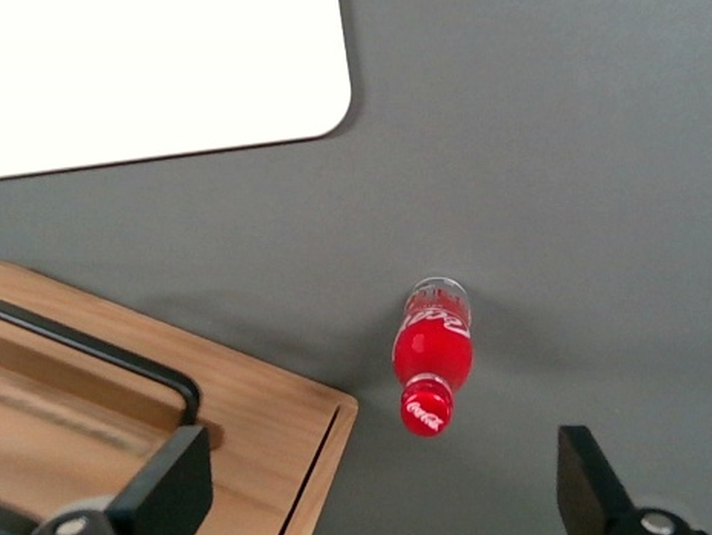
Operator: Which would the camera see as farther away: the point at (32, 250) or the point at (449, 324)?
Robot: The point at (32, 250).
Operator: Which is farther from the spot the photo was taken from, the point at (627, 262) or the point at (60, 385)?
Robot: The point at (627, 262).
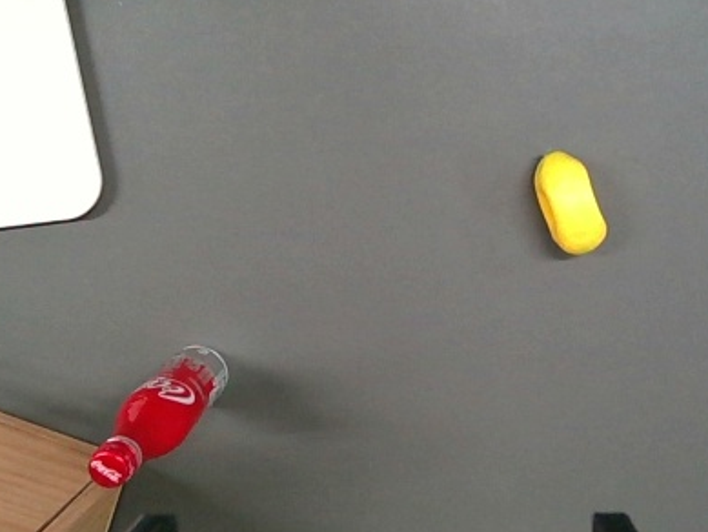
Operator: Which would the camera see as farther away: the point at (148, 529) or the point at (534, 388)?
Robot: The point at (534, 388).
